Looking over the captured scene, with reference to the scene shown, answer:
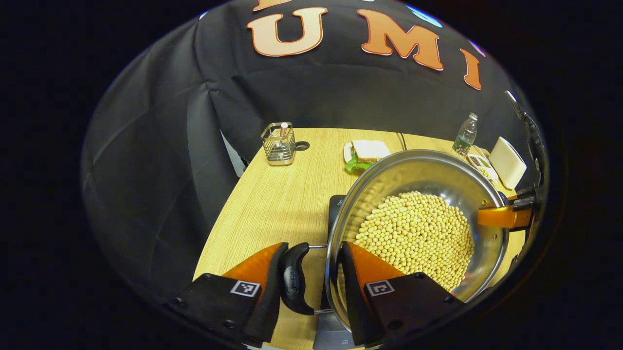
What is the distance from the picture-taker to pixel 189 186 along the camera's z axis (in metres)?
0.48

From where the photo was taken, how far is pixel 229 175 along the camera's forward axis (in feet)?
2.22

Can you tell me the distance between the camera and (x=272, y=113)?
64.9 centimetres

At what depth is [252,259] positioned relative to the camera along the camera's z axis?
10.1cm

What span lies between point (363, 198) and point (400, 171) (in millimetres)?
67

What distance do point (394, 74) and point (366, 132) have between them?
1.016 ft

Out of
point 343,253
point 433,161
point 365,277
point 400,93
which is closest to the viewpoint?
point 365,277

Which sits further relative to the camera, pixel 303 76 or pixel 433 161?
pixel 303 76

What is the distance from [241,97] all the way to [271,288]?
74.7cm

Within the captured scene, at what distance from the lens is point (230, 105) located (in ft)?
1.86

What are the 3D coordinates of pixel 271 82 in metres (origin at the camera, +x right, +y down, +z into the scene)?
(-0.165, -0.435, 0.520)

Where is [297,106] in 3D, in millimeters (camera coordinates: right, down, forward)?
(-59, -333, 605)

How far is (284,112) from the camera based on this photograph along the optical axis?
0.64 meters

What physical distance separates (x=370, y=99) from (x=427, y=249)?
1.948 feet

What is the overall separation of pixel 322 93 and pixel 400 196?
1.774ft

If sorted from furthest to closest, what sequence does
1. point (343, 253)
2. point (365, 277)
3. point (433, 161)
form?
1. point (433, 161)
2. point (343, 253)
3. point (365, 277)

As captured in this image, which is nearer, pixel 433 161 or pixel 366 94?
pixel 433 161

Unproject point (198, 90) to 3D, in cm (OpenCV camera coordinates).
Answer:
(-46.5, -39.8, 41.6)

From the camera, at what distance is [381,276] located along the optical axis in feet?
0.23

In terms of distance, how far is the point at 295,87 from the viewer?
1.749 feet

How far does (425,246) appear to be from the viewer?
14.1cm

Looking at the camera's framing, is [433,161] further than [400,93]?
No

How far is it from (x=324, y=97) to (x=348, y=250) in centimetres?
61.5
